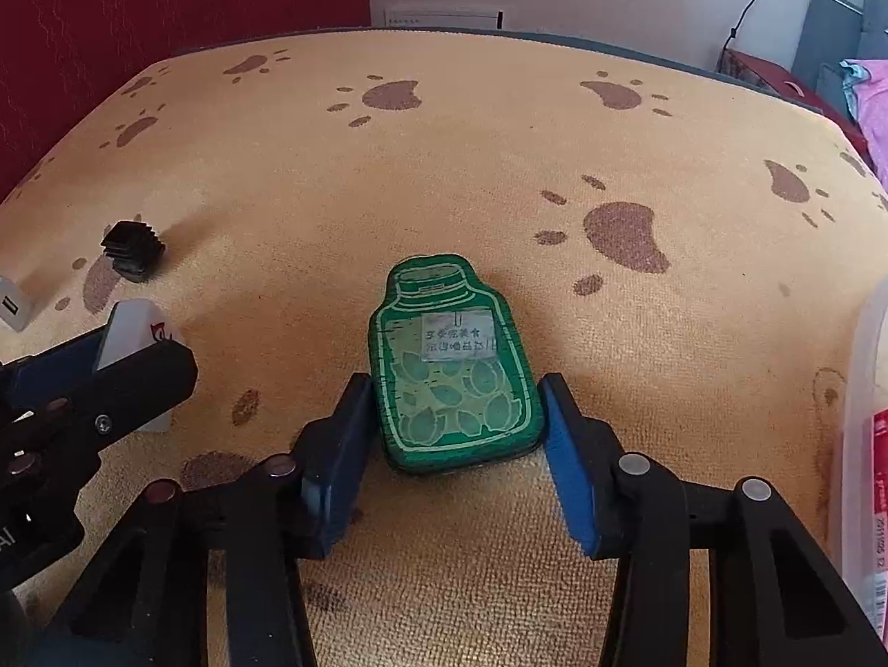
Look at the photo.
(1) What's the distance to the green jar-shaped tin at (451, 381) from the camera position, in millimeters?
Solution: Approx. 114 mm.
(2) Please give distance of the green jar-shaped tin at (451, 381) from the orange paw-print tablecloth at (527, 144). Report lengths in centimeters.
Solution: Approx. 14.3 cm.
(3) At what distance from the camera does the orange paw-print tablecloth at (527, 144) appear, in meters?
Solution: Approx. 0.213 m.
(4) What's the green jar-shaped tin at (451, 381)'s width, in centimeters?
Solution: Approx. 4.4 cm.
